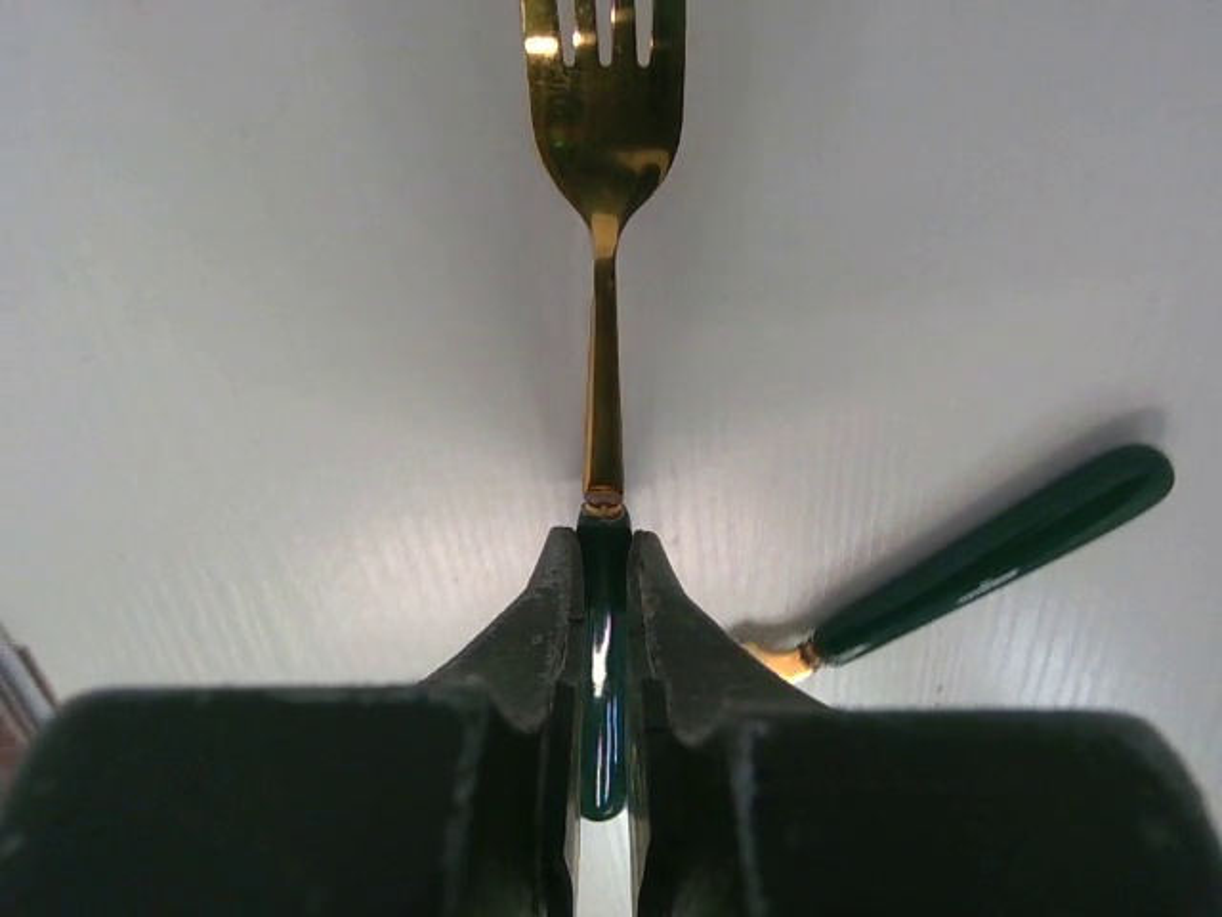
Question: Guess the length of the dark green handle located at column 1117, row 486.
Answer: It's about 8.4 cm long.

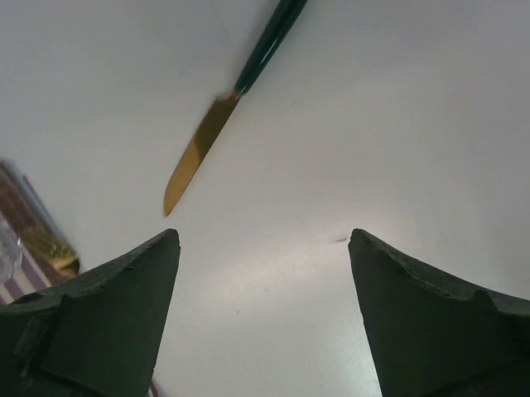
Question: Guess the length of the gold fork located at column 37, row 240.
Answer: It's about 5.7 cm long.

